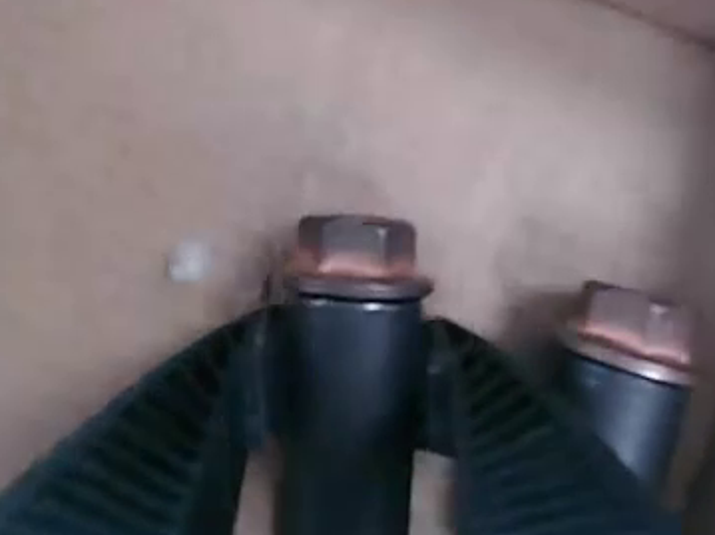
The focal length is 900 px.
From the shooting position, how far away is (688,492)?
13.2 cm

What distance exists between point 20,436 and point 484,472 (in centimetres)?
7.3

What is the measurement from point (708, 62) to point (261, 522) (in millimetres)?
93

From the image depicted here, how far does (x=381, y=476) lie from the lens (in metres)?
0.118

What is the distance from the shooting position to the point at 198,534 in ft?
0.318

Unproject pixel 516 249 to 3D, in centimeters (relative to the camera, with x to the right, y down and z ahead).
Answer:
(2.3, -0.3, 13.1)

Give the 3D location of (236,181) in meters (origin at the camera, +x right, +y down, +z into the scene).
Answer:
(-0.018, -0.013, 0.132)

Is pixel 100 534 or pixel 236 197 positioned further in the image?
pixel 236 197

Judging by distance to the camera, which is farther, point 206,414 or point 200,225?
point 200,225

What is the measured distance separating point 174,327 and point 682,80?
83 millimetres

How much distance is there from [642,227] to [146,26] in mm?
79

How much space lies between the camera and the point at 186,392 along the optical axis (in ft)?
0.361

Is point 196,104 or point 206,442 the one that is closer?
point 206,442

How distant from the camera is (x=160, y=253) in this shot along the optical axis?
132 mm

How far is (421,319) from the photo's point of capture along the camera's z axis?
121 mm

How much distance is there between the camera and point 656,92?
5.14 inches

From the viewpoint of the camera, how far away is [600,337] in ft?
0.389

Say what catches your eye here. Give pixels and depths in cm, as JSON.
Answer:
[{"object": "cardboard box", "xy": [94, 96], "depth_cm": 13.2}]
